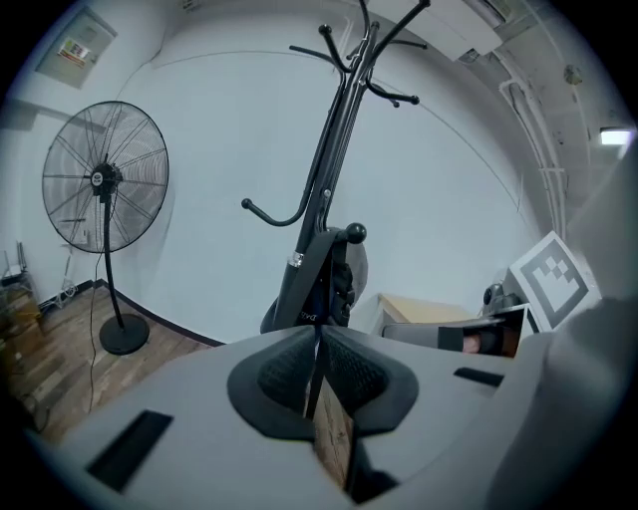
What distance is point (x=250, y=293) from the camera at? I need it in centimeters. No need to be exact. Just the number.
85

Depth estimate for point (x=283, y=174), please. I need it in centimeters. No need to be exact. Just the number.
74

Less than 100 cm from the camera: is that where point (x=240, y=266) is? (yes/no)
yes

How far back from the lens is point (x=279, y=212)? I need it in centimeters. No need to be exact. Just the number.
78

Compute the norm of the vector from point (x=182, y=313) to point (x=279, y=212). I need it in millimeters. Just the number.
1017

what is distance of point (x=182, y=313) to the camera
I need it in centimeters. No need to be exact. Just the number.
83

